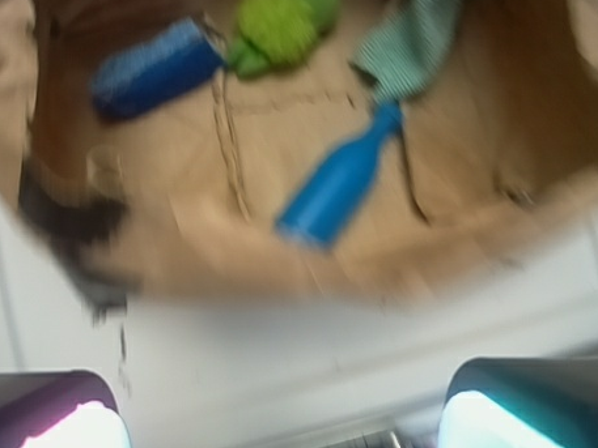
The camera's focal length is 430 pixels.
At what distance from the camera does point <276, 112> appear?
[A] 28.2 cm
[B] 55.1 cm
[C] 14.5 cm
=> [A]
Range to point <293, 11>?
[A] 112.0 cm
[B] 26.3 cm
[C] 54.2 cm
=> [B]
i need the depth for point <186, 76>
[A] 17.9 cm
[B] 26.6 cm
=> [B]
